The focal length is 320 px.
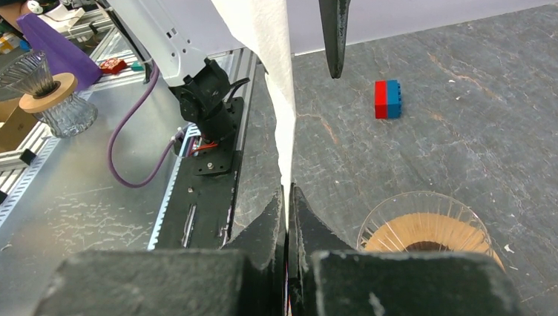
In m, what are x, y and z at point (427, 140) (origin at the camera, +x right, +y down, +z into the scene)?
(0.230, -0.027, 0.488)

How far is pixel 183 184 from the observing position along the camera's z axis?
1.835 ft

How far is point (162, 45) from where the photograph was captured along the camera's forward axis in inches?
17.87

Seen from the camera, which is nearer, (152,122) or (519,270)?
(519,270)

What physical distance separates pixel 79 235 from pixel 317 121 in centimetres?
45.4

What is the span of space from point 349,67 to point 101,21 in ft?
3.32

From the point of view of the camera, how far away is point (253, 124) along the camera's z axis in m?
0.62

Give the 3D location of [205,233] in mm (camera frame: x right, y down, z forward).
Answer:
(-109, 113, 483)

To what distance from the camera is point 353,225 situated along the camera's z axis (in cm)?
43.0

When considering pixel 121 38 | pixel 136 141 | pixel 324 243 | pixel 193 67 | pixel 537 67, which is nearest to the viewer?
pixel 324 243

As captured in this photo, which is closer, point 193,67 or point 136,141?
point 193,67

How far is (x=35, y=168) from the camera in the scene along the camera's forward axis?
71.6cm

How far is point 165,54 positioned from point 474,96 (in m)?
0.49

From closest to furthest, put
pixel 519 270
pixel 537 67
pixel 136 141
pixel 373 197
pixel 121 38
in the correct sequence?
pixel 519 270 < pixel 373 197 < pixel 537 67 < pixel 136 141 < pixel 121 38

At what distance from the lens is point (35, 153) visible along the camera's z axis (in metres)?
0.75

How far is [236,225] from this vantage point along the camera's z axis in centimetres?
48.2

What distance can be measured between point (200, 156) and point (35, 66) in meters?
0.40

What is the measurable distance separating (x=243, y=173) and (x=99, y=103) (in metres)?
0.51

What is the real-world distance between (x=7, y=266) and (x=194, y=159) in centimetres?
34.9

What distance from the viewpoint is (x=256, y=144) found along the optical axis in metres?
0.58

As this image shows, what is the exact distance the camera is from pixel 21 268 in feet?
1.76

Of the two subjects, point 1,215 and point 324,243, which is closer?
point 324,243

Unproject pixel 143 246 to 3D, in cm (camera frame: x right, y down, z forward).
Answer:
(-20.8, 13.7, 50.0)
